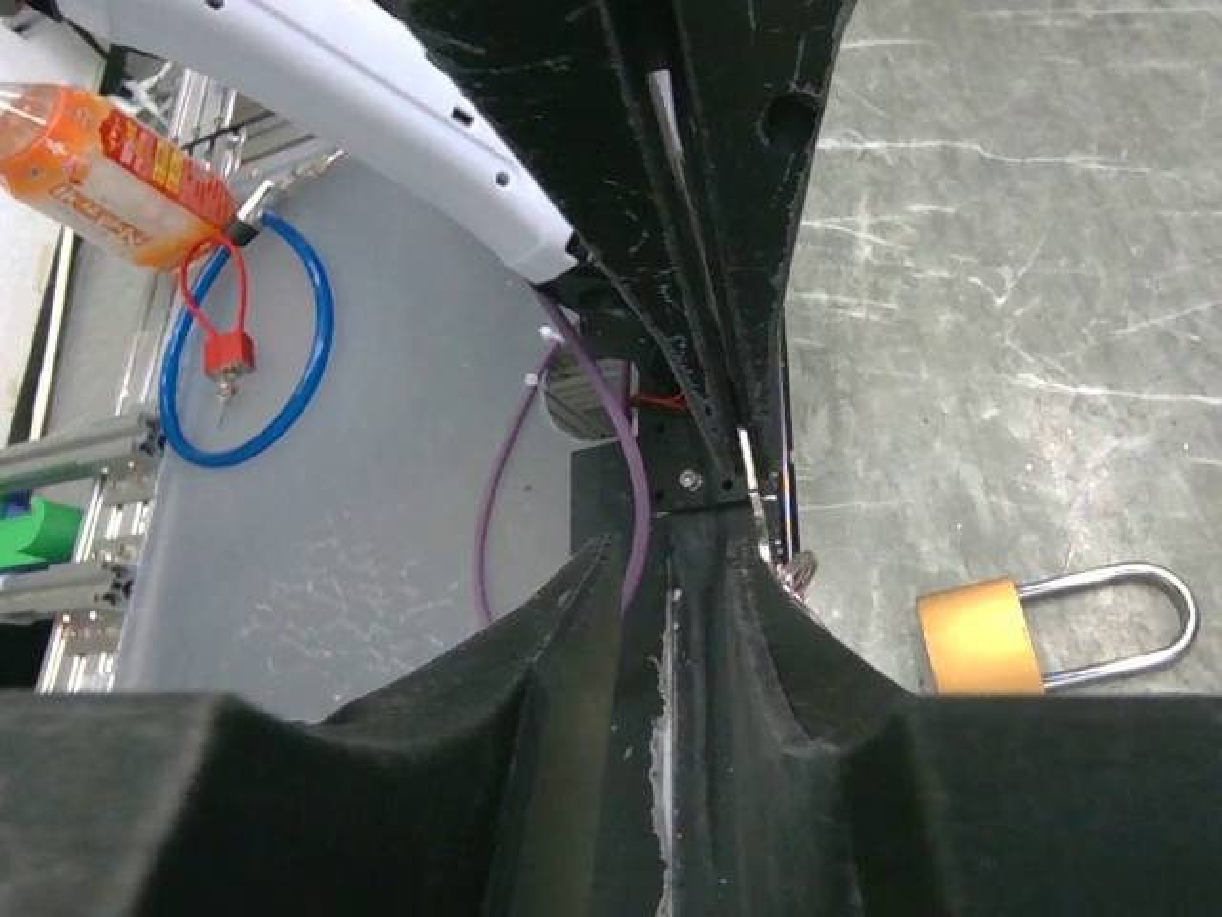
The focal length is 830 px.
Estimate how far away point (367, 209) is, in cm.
66.0
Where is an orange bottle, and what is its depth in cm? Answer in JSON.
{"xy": [77, 157], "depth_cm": 60.2}
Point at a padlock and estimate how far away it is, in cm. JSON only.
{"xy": [976, 635], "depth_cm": 37.0}
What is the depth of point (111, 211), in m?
0.645
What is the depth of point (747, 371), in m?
0.141
